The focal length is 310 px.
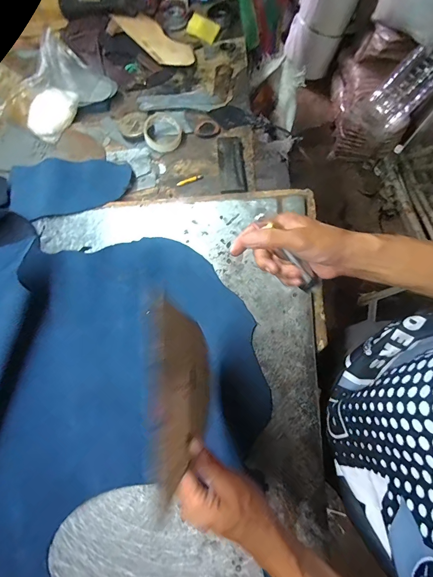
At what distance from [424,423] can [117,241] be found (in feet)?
1.889

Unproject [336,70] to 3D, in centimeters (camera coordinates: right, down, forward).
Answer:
(69.5, -126.2, 180.3)

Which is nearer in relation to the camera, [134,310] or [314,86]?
[134,310]

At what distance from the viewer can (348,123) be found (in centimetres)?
153.3

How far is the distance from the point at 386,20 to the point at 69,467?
6.839ft

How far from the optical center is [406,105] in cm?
148.6

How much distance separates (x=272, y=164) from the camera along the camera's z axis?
1249mm

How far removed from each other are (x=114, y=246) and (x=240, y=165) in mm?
326

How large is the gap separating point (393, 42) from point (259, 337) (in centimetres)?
173.1

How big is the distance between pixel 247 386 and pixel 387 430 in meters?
0.237

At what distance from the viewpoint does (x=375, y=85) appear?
155.5cm

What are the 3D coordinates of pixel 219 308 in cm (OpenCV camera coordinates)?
(0.6, 3.6, 57.2)

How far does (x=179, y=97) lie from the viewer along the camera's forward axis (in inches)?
32.39

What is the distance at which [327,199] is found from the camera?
1.664 meters

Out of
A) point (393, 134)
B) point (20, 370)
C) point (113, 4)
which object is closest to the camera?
point (20, 370)

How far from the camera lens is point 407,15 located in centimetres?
141.6

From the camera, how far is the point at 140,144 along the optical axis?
749 millimetres

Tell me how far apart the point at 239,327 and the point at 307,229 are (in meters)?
0.249

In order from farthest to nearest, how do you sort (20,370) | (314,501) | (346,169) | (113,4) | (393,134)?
(346,169) > (393,134) > (113,4) > (20,370) > (314,501)

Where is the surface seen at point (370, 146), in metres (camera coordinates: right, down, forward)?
(0.772, -0.712, 1.567)

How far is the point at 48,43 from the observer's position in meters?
0.751

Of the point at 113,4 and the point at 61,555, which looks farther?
the point at 113,4

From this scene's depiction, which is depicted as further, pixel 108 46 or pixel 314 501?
pixel 108 46
